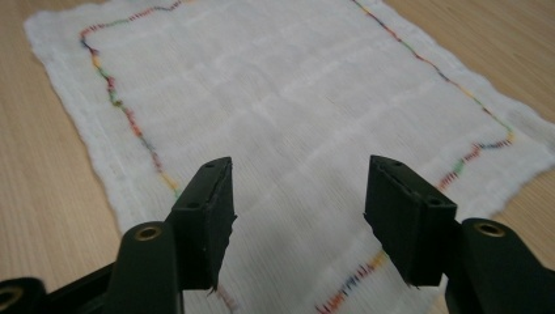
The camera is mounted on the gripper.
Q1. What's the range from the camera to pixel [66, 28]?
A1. 19.7cm

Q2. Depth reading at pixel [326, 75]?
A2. 20.4cm

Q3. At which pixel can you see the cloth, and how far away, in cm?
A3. [282, 98], 18.7cm

